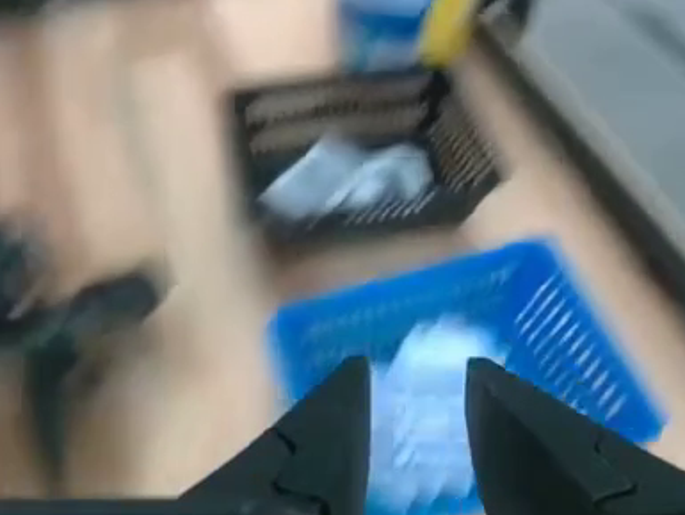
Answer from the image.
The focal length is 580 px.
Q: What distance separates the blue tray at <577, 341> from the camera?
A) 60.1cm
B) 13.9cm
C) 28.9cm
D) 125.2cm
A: C
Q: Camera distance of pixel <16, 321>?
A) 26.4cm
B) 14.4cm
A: A
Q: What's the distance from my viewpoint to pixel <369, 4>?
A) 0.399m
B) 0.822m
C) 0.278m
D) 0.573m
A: A
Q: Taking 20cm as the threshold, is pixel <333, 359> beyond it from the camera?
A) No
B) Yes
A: B
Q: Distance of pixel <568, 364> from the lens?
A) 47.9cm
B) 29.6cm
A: B
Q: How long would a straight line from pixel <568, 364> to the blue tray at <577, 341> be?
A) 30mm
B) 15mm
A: B
